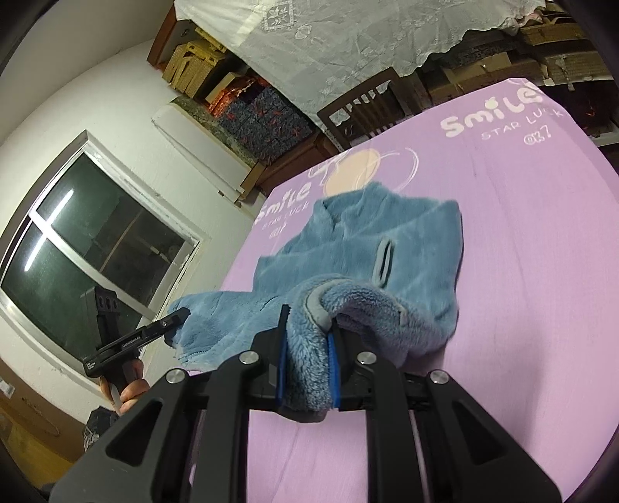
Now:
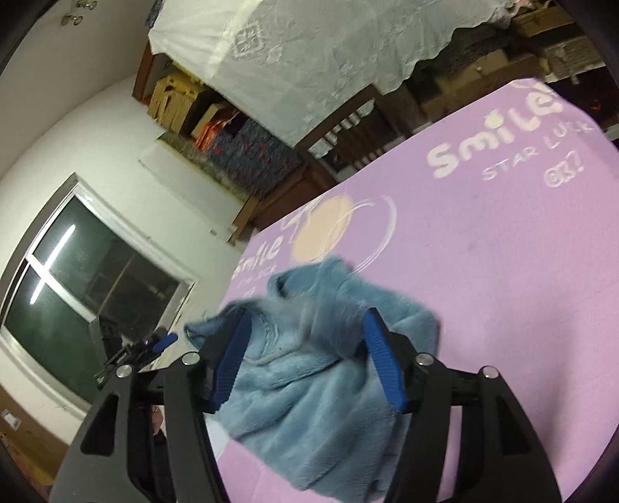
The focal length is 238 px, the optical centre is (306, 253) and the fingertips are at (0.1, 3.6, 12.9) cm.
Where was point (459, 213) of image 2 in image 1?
[465, 157]
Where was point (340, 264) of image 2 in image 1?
[381, 185]
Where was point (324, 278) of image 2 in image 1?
[369, 194]
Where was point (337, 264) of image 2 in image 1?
[379, 185]
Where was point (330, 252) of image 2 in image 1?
[369, 182]
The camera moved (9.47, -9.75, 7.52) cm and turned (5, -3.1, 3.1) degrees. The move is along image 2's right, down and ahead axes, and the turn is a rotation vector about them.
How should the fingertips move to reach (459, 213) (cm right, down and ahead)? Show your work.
Same point in image 1: (465, 157)
Lens distortion: too large to triangulate
Estimated depth ≈ 21.6 cm
Right of the camera ≈ 16.6 cm
Down from the camera ≈ -4.3 cm
From the fingertips = (right, down, depth) - fingertips = (16.6, -4.3, 21.6) - (0.1, 3.6, 12.9) = (16.5, -7.9, 8.7) cm
Between the fingers? no
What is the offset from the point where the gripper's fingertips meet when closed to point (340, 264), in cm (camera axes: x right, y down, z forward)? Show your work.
Same point in image 1: (381, 185)
Lens distortion: too large to triangulate
Estimated depth ≈ 28.8 cm
Right of the camera = (x - centre x) × depth / focal length = (340 - 306) × 28.8 / 238 = 4.1 cm
Down from the camera = (y - centre y) × depth / focal length = (264 - 253) × 28.8 / 238 = 1.3 cm
From the fingertips = (right, down, depth) - fingertips = (4.1, 1.3, 28.8) - (0.1, 3.6, 12.9) = (4.0, -2.3, 15.9) cm
Between the fingers? no
